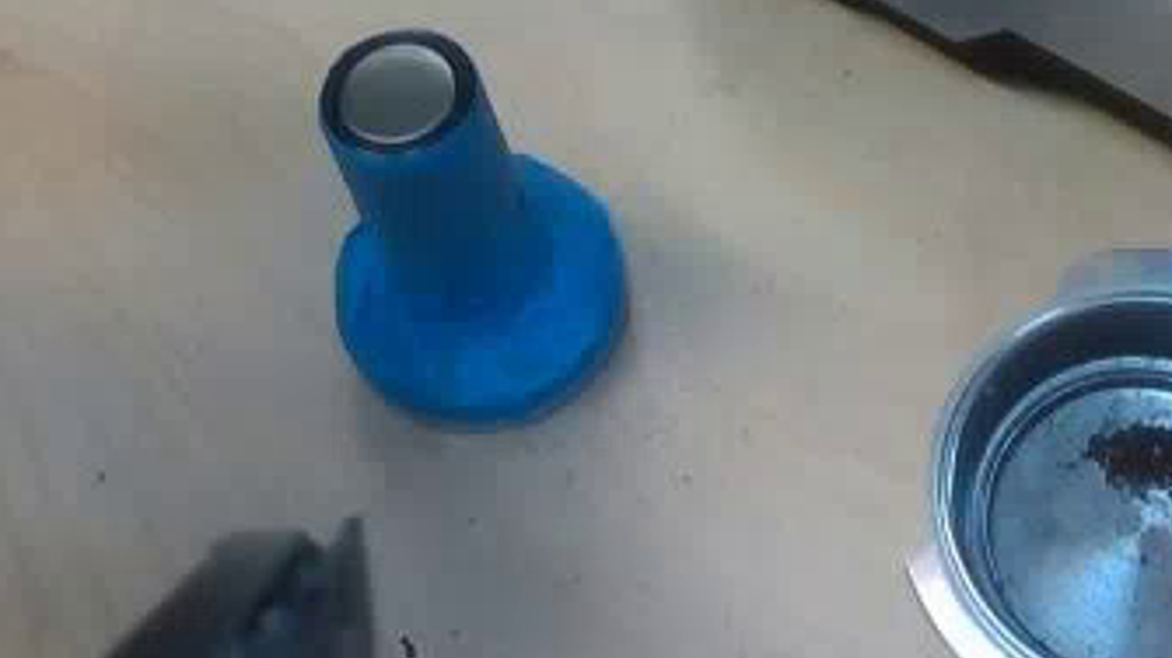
Query: is the blue tamper thinner than 100 millimeters across
A. Yes
B. No
Result: A
